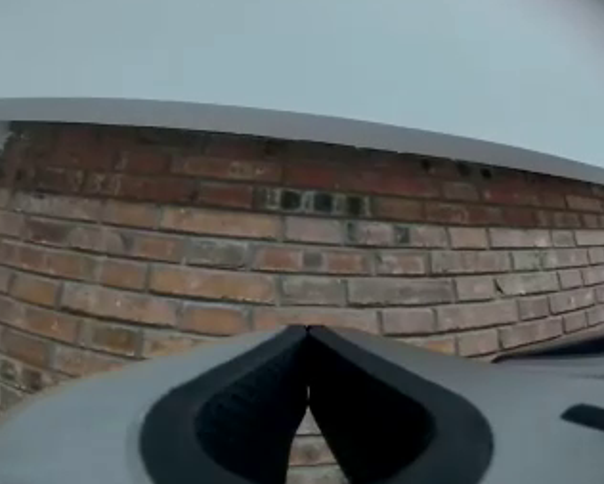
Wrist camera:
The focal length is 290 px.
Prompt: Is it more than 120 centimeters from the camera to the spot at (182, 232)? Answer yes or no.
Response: no

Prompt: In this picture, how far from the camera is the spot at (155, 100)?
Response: The distance from the camera to the spot at (155, 100) is 41.7 centimeters.

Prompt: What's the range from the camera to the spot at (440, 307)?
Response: The z-distance from the camera to the spot at (440, 307) is 57.5 centimeters.

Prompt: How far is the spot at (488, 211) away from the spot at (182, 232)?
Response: Taking depth into account, the spot at (488, 211) and the spot at (182, 232) are 70.0 centimeters apart.

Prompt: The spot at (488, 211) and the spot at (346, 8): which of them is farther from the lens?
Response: Between the spot at (346, 8) and the spot at (488, 211), the one that lies farther from the camera is the spot at (488, 211).

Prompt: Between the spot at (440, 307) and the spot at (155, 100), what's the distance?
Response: The vector from the spot at (440, 307) to the spot at (155, 100) has a length of 67.3 centimeters.

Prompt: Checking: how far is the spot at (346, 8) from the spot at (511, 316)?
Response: Measured in 3D, the distance from the spot at (346, 8) to the spot at (511, 316) is 81.7 centimeters.

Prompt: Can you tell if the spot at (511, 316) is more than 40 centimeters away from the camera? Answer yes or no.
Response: yes

